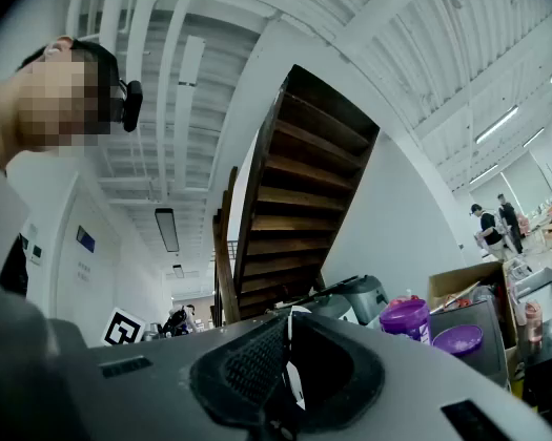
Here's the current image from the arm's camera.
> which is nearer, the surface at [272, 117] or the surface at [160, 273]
surface at [272, 117]
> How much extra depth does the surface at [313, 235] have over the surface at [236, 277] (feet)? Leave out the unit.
1.0
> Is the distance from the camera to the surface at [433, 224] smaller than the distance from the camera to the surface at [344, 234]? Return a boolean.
True
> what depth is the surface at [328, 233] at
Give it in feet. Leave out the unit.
6.7
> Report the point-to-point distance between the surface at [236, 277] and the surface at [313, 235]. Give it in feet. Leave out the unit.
3.5
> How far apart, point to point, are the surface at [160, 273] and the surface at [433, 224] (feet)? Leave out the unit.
16.9
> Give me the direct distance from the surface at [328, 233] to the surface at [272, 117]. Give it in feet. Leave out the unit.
5.1
